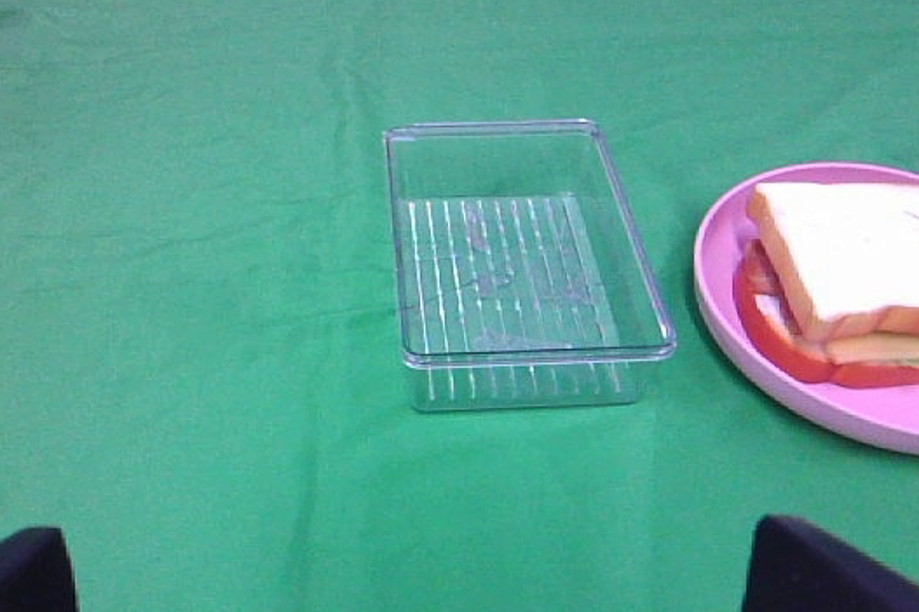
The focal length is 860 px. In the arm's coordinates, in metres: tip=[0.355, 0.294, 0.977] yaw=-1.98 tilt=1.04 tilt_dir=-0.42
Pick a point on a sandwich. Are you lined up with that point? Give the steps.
Sandwich: pixel (865, 281)
Spot straight below the gripper: below the image
Error right in the image ≈ 0.242 m
Error up in the image ≈ 0.253 m
Image right, in the arm's axes = (cos(yaw), sin(yaw)) = (cos(-1.98), sin(-1.98)) = (-0.398, -0.917)
Image up, in the arm's axes = (-sin(yaw), cos(yaw)) = (0.917, -0.398)
Move = error right × image right + error up × image up = 0.242 × (-0.398, -0.917) + 0.253 × (0.917, -0.398) = (0.136, -0.323) m
Goal = tip + move = (0.355, 0.294) + (0.136, -0.323) = (0.491, -0.029) m
Distance to move = √(0.136² + (-0.323)²) = 0.350 m
Lined up (within 0.02 m)? 0.350 ≥ 0.02, so no
